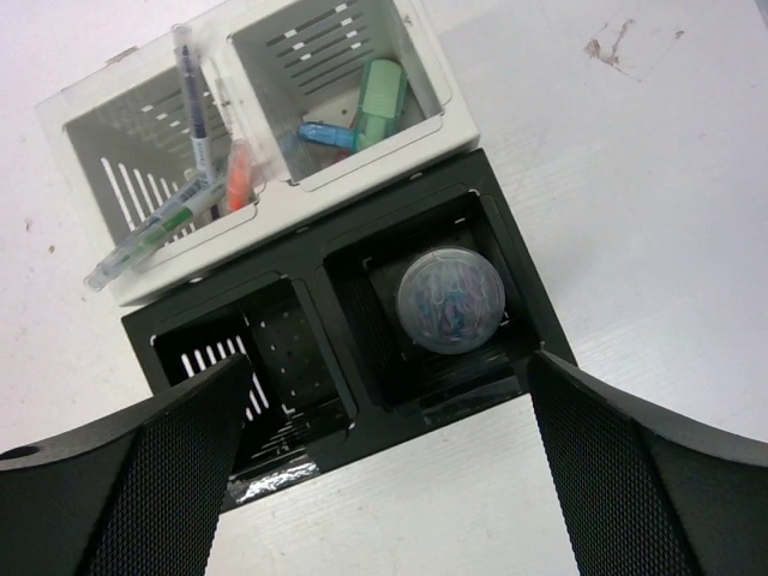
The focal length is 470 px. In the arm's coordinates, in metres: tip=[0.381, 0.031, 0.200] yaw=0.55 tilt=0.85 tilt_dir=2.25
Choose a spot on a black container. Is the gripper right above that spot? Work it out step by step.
Black container: pixel (348, 360)
Where the gripper would land: (419, 321)
Offset right in the image ≈ -0.028 m
Offset up in the image ≈ -0.015 m
Image right, in the arm's axes = (cos(yaw), sin(yaw)) = (cos(0.55), sin(0.55)) = (0.853, 0.523)
Image up, in the arm's axes = (-sin(yaw), cos(yaw)) = (-0.523, 0.853)
Move = offset right × image right + offset up × image up = -0.028 × (0.853, 0.523) + (-0.015) × (-0.523, 0.853) = (-0.016, -0.027) m
Goal = tip + move = (0.381, 0.031) + (-0.016, -0.027) = (0.365, 0.004) m
Length of the move = √((-0.016)² + (-0.027)²) = 0.031 m
Lined up (within 0.02 m)? 0.031 ≥ 0.02, so no
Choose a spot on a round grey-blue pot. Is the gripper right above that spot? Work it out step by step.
Round grey-blue pot: pixel (450, 301)
Where the gripper would land: (419, 321)
Offset right in the image ≈ 0.017 m
Offset up in the image ≈ 0.011 m
Image right, in the arm's axes = (cos(yaw), sin(yaw)) = (cos(0.55), sin(0.55)) = (0.853, 0.523)
Image up, in the arm's axes = (-sin(yaw), cos(yaw)) = (-0.523, 0.853)
Move = offset right × image right + offset up × image up = 0.017 × (0.853, 0.523) + 0.011 × (-0.523, 0.853) = (0.009, 0.018) m
Goal = tip + move = (0.381, 0.031) + (0.009, 0.018) = (0.390, 0.049) m
Length of the move = √(0.009² + 0.018²) = 0.02012 m
Lined up (within 0.02 m)? 0.02012 ≥ 0.02, so no
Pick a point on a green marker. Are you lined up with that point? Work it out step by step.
Green marker: pixel (382, 102)
Where the gripper would land: (419, 321)
Offset right in the image ≈ -0.023 m
Offset up in the image ≈ 0.125 m
Image right, in the arm's axes = (cos(yaw), sin(yaw)) = (cos(0.55), sin(0.55)) = (0.853, 0.523)
Image up, in the arm's axes = (-sin(yaw), cos(yaw)) = (-0.523, 0.853)
Move = offset right × image right + offset up × image up = -0.023 × (0.853, 0.523) + 0.125 × (-0.523, 0.853) = (-0.085, 0.095) m
Goal = tip + move = (0.381, 0.031) + (-0.085, 0.095) = (0.296, 0.126) m
Length of the move = √((-0.085)² + 0.095²) = 0.127 m
Lined up (within 0.02 m)? 0.127 ≥ 0.02, so no
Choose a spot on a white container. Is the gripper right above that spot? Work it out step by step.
White container: pixel (264, 132)
Where the gripper would land: (419, 321)
Offset right in the image ≈ -0.066 m
Offset up in the image ≈ 0.089 m
Image right, in the arm's axes = (cos(yaw), sin(yaw)) = (cos(0.55), sin(0.55)) = (0.853, 0.523)
Image up, in the arm's axes = (-sin(yaw), cos(yaw)) = (-0.523, 0.853)
Move = offset right × image right + offset up × image up = -0.066 × (0.853, 0.523) + 0.089 × (-0.523, 0.853) = (-0.103, 0.041) m
Goal = tip + move = (0.381, 0.031) + (-0.103, 0.041) = (0.278, 0.072) m
Length of the move = √((-0.103)² + 0.041²) = 0.111 m
Lined up (within 0.02 m)? 0.111 ≥ 0.02, so no
